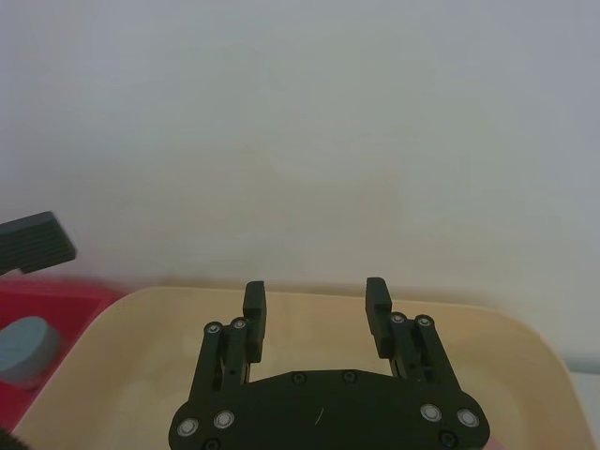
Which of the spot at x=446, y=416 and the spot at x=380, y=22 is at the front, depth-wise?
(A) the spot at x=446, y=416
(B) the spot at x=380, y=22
A
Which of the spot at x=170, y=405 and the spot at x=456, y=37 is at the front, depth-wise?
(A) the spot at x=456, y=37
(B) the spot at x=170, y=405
A
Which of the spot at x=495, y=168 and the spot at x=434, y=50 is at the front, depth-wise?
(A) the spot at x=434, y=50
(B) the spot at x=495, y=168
A
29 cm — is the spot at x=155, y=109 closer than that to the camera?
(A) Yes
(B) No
A
